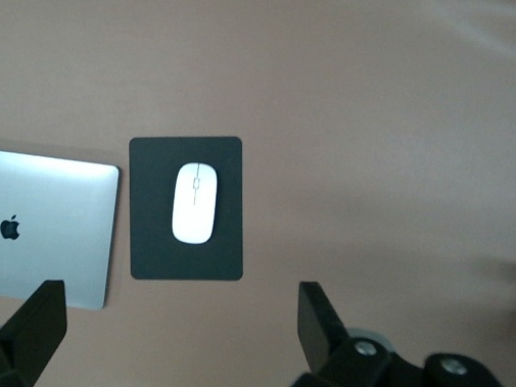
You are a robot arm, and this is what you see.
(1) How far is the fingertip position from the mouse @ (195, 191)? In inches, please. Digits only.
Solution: 15.3
